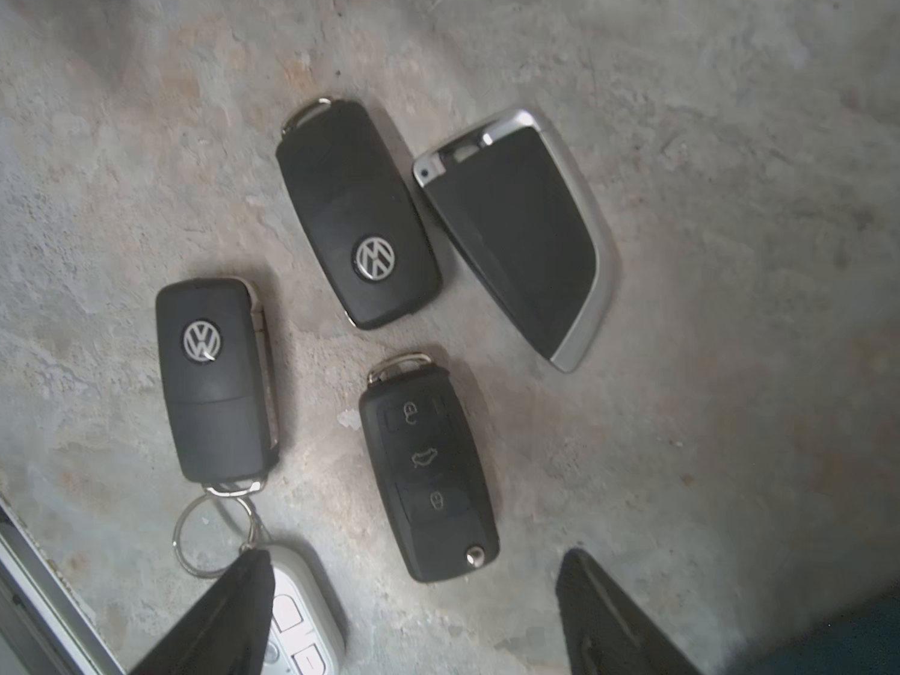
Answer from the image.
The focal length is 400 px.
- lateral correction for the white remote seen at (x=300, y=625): Left.
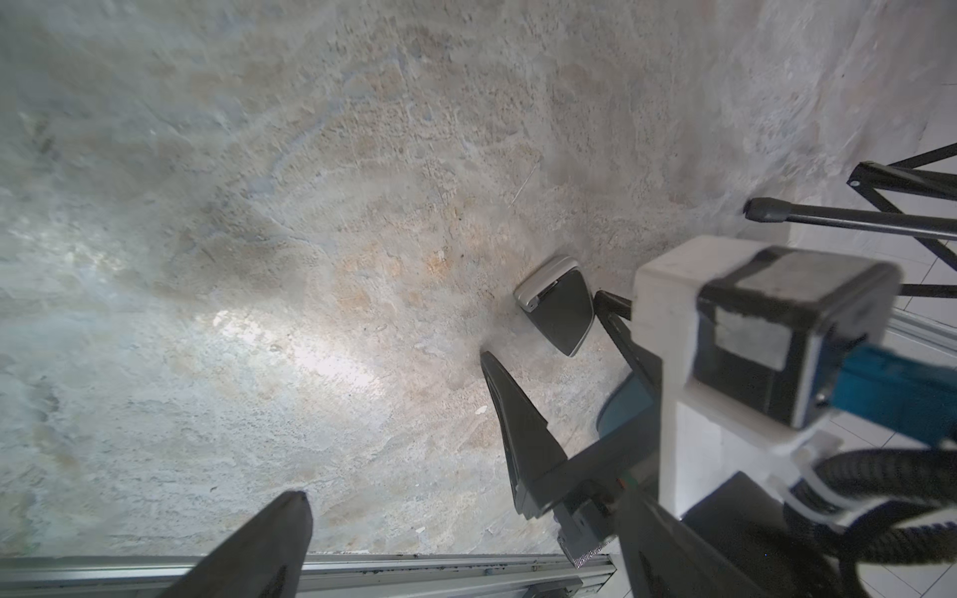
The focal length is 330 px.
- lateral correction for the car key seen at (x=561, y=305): Right.
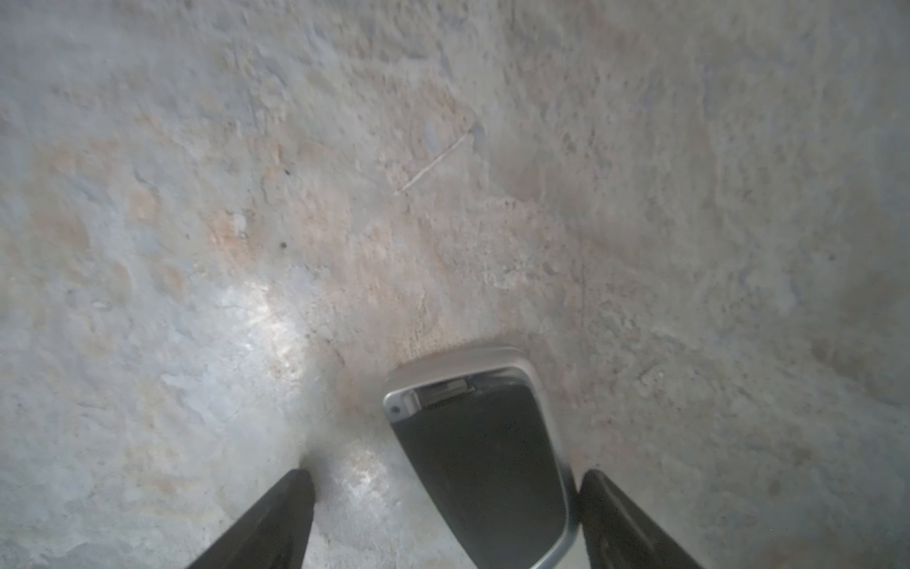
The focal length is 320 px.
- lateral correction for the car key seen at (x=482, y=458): Right.
